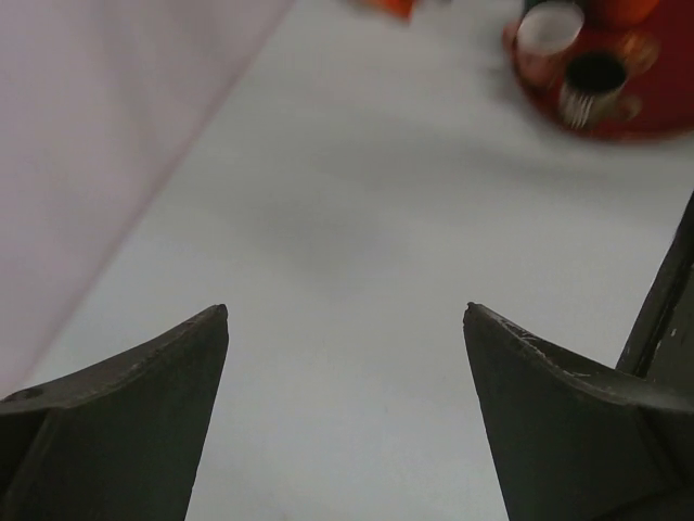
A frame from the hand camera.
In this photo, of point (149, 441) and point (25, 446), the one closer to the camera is point (25, 446).
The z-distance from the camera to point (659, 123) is 52.9 centimeters.
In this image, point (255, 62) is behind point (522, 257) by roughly 23.5 centimeters.
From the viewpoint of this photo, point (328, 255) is 58.8 centimeters away.
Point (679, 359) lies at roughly 44.0 centimeters from the camera.
